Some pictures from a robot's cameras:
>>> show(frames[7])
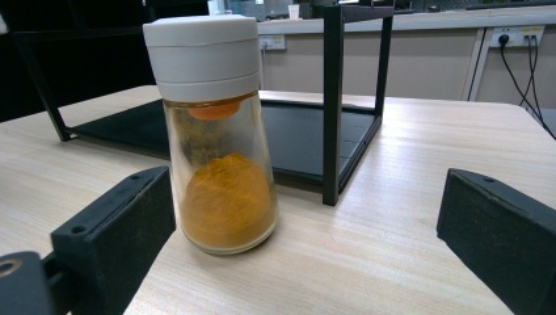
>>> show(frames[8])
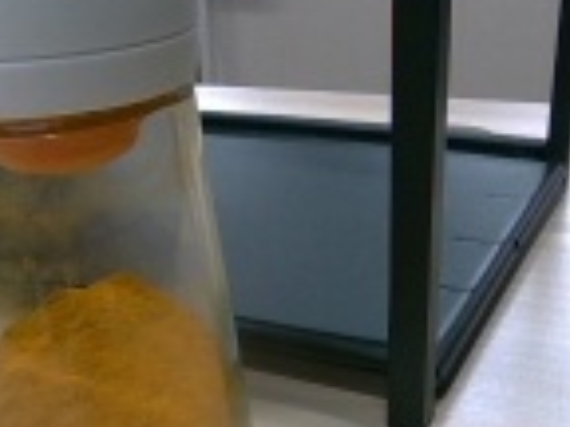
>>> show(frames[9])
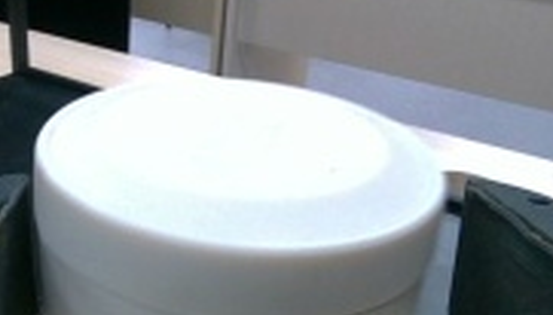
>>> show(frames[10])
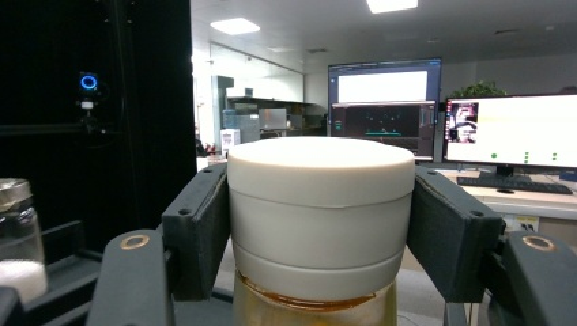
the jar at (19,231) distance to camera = 217 millimeters
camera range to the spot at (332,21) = 4047 millimeters
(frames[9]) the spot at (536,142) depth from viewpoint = 1880 millimeters
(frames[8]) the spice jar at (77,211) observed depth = 149 millimeters
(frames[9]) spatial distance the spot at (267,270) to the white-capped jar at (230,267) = 4 millimeters
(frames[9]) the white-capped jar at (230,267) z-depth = 67 millimeters
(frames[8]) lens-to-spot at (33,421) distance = 159 millimeters
